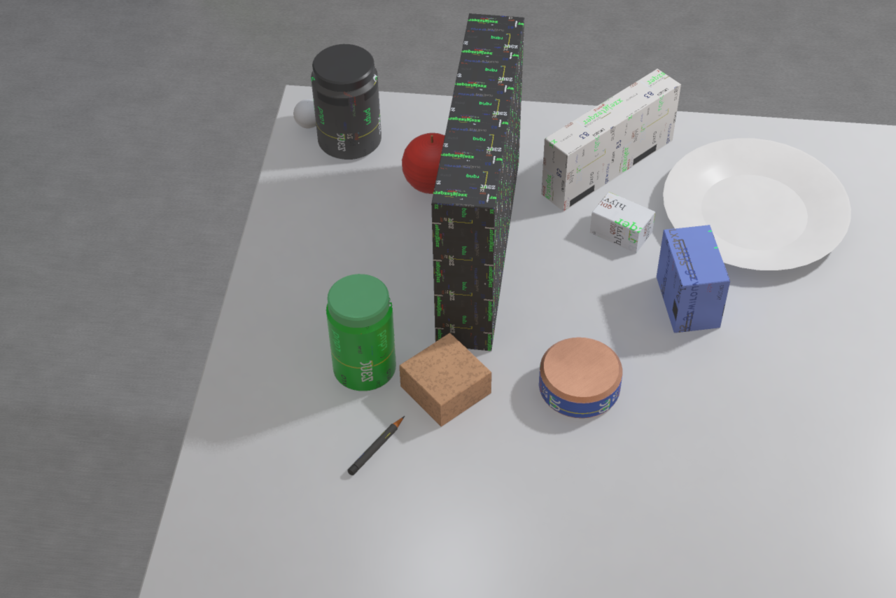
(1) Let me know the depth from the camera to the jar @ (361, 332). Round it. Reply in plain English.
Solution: It's 1.4 m away.
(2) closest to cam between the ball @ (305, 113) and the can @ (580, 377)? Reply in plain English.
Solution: The can is nearer.
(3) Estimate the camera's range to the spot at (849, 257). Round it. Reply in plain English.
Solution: It's 1.6 m away.
